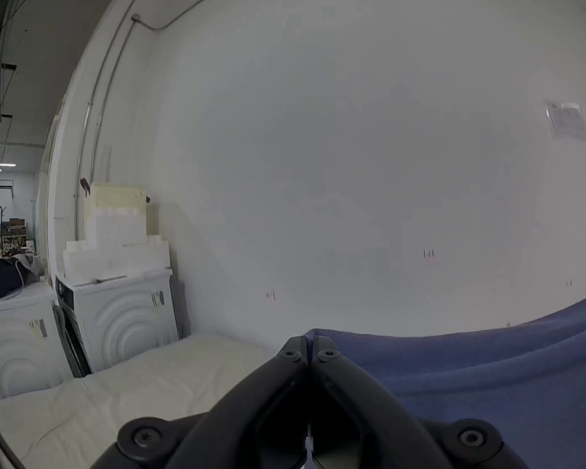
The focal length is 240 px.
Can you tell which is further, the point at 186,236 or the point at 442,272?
the point at 186,236

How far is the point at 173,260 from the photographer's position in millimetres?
1372

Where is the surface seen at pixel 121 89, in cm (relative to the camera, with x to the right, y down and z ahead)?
(-152.5, -125.2, 147.6)

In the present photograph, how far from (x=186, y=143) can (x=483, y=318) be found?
1.695 m

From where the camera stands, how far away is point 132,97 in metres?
1.581

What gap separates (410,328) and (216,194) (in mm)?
1058

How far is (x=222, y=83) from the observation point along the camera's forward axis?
3.741ft

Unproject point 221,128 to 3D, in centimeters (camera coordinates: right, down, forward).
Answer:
(-38.0, -55.4, 113.8)

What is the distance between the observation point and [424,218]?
72.2cm

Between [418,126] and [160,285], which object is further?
[160,285]

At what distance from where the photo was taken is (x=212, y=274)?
119.6 centimetres

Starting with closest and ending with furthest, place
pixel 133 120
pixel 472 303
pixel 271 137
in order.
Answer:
pixel 472 303
pixel 271 137
pixel 133 120

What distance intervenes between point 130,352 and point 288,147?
121.9 centimetres

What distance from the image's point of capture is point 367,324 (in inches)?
32.50

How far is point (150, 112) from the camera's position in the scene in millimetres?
1522

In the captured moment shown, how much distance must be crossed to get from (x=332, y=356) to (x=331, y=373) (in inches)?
0.48

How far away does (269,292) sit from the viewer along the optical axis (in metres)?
1.026

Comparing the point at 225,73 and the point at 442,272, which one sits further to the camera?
the point at 225,73

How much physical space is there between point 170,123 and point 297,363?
1730 mm

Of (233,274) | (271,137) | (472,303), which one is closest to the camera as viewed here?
(472,303)

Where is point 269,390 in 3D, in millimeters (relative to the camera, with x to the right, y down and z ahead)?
(-8, 51, 67)

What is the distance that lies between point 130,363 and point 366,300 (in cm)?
100.8

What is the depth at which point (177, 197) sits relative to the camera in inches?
52.03
